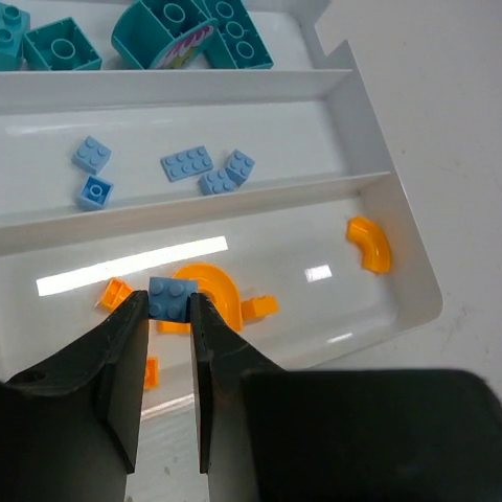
If the curved orange lego at pixel <364, 232> tows the small light blue brick at pixel <190, 162> behind it, which way is the pair heading in the image, left or right?
Right.
Suppose two copies of the curved orange lego at pixel <364, 232> slid sideways at the same speed in opposite directions. Which way, right or left, is the one that exits the photo last going?
Left.
If you stood in front of the camera looking at it, would the small light blue lego at pixel <169, 293> be on your right?
Yes.
